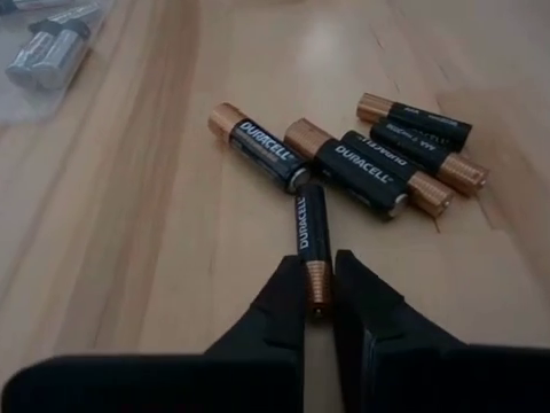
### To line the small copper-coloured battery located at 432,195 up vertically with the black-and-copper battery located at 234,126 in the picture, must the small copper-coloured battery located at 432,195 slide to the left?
yes

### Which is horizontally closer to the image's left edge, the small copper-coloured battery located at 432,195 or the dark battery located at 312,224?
the dark battery

